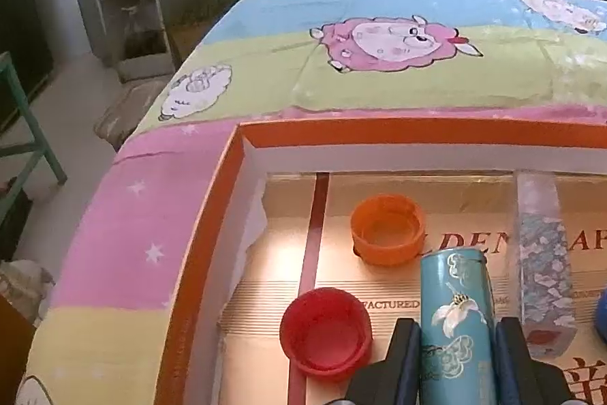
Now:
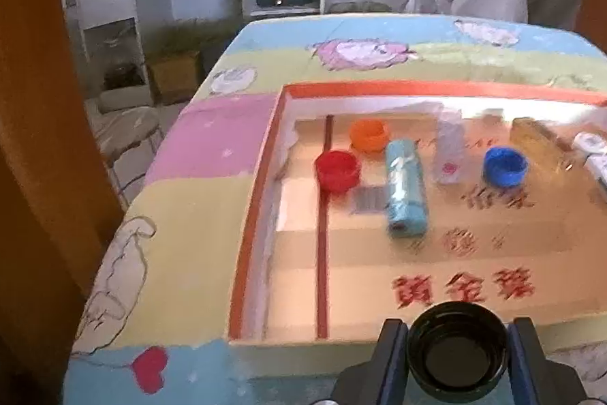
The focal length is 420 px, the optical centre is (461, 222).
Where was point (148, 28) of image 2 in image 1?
out of view
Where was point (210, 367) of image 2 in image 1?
out of view
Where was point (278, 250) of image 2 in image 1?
out of view
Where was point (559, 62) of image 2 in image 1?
out of view
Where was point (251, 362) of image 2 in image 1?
out of view
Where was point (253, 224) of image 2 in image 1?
out of view
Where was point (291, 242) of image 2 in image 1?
out of view
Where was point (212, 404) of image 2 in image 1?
out of view
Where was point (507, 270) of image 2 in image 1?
out of view
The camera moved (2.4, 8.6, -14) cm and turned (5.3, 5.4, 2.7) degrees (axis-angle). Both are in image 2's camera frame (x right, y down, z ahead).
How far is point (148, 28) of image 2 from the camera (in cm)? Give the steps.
Match in image 1: out of view, so can't triangulate
Depth ≈ 128.9 cm
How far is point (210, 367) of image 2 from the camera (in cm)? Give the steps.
Match in image 1: out of view, so can't triangulate
Depth ≈ 16.2 cm
